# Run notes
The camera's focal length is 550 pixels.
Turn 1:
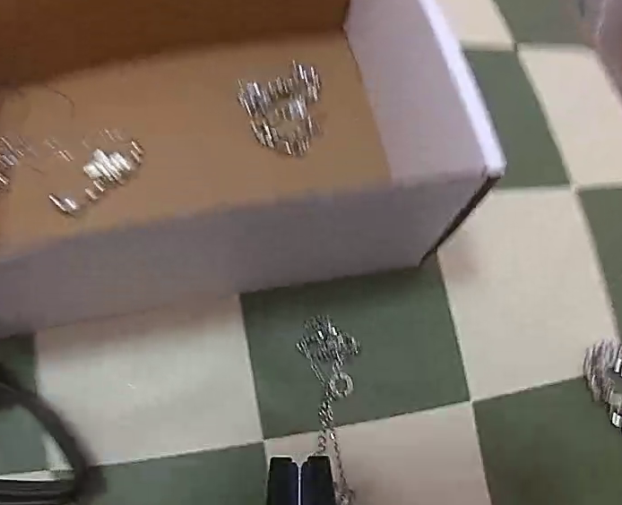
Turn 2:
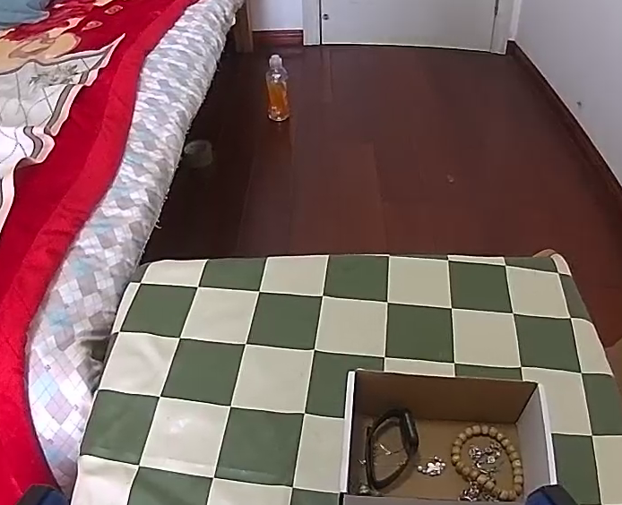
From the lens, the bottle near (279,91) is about 1.82 meters away.
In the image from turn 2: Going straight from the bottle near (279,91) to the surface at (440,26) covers 1.02 meters.
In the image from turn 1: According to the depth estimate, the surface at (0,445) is 0.17 meters from the camera.
